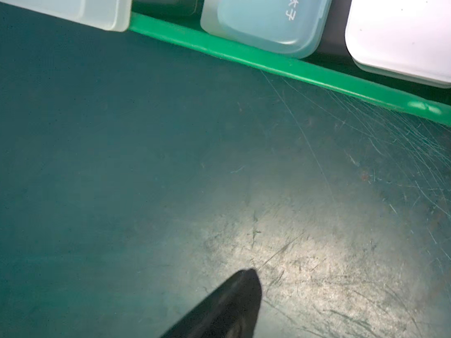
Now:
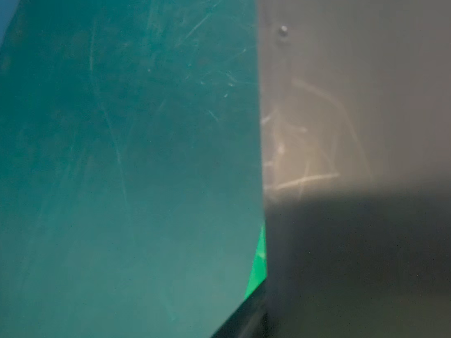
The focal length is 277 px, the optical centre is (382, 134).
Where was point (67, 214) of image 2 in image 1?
out of view
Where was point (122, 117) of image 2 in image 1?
out of view
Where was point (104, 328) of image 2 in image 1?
out of view
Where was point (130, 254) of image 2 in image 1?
out of view
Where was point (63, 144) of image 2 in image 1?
out of view
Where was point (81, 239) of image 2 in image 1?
out of view
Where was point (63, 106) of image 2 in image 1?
out of view
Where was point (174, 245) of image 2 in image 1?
out of view
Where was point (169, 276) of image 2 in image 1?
out of view
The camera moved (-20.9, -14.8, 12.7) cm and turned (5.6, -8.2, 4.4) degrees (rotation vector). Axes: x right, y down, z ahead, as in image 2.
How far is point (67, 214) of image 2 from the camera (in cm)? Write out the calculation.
Same point in image 1: out of view, so can't triangulate
Estimated depth ≈ 21.4 cm
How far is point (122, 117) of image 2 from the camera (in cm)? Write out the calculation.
Same point in image 1: out of view, so can't triangulate
Estimated depth ≈ 21.7 cm
